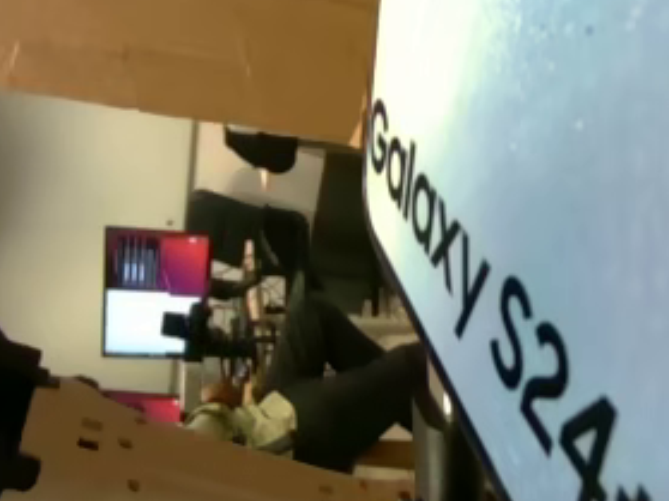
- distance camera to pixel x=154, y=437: 0.34 m
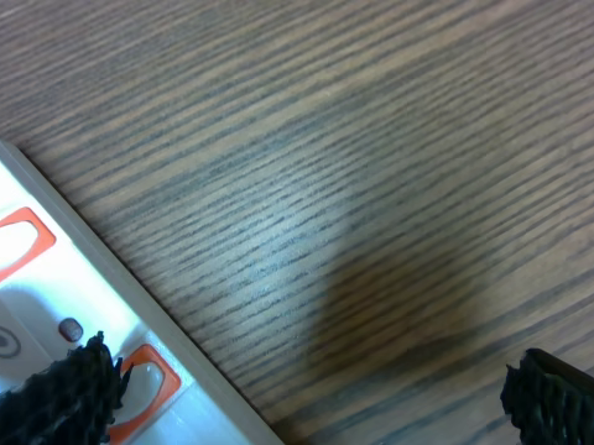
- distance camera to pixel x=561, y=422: 0.08 m
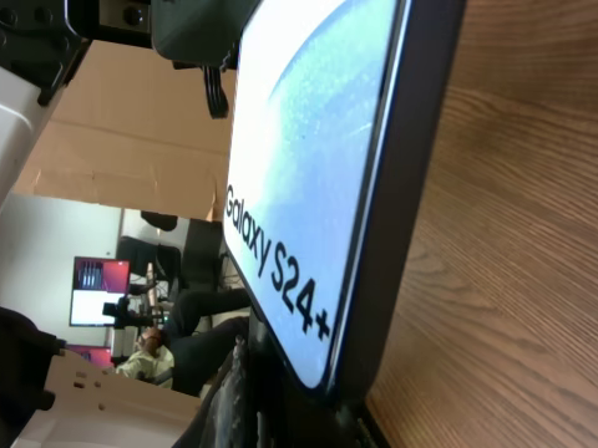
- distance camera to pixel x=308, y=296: 0.06 m
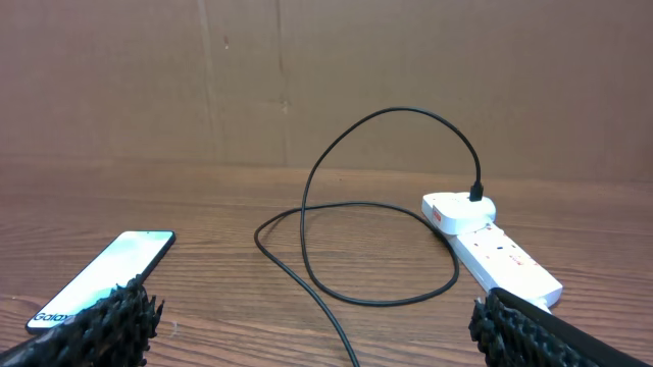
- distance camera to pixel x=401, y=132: 0.59 m
